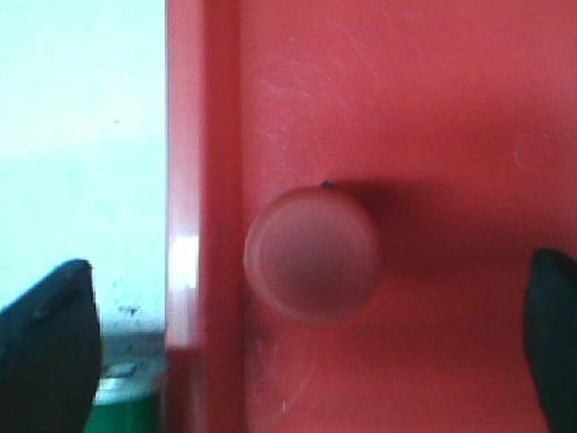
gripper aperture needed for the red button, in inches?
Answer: 1.4 inches
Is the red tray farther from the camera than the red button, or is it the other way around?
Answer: the red tray
